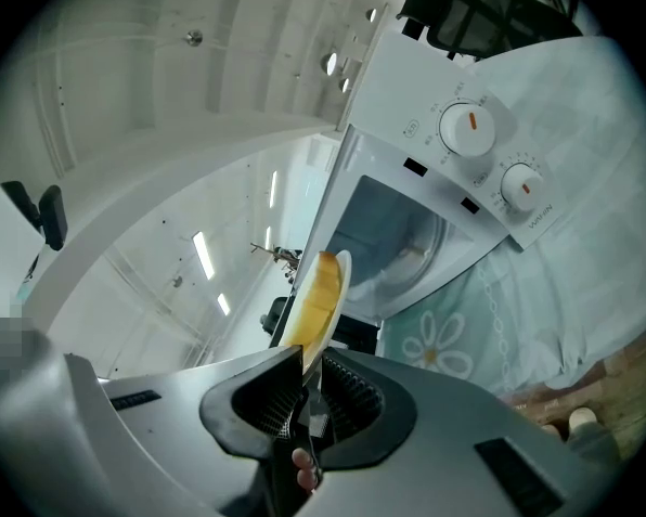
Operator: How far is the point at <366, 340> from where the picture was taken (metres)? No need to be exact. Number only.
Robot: 0.36
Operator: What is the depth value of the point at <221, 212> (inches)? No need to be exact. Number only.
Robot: 137
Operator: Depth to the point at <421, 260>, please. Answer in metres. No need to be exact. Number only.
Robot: 0.28
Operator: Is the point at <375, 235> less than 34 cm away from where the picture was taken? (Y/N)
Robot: N
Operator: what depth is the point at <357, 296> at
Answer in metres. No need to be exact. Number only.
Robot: 0.42
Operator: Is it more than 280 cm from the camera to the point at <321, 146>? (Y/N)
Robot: Y
